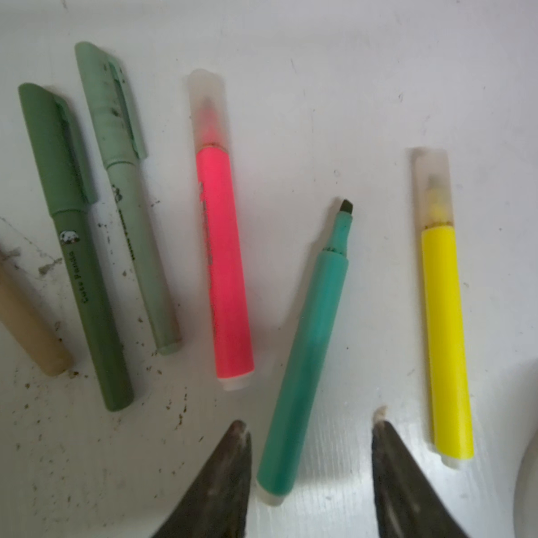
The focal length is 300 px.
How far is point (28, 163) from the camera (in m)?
0.14
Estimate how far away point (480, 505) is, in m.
0.14
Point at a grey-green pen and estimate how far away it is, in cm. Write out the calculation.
Pixel: (102, 79)
Opposite edges: (95, 46), (175, 350)
Apparent span = sqrt((175 - 95)^2 + (350 - 46)^2) = 314 px
Real span: about 13.4 cm
Distance = focal length * real span / apparent span = 300 * 13.4 / 314 = 12.8 cm
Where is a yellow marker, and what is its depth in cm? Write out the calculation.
Pixel: (446, 353)
Opposite edges: (426, 308), (460, 305)
Apparent span = sqrt((460 - 426)^2 + (308 - 305)^2) = 34 px
Real span: about 1.5 cm
Distance = focal length * real span / apparent span = 300 * 1.5 / 34 = 13.2 cm
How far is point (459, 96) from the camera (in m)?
0.16
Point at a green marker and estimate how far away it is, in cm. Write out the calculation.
Pixel: (52, 127)
Opposite edges: (42, 88), (124, 407)
Apparent span = sqrt((124 - 42)^2 + (407 - 88)^2) = 329 px
Real span: about 13.4 cm
Distance = focal length * real span / apparent span = 300 * 13.4 / 329 = 12.2 cm
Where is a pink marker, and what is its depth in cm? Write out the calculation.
Pixel: (231, 333)
Opposite edges: (205, 71), (237, 389)
Apparent span = sqrt((237 - 205)^2 + (389 - 71)^2) = 320 px
Real span: about 14.4 cm
Distance = focal length * real span / apparent span = 300 * 14.4 / 320 = 13.5 cm
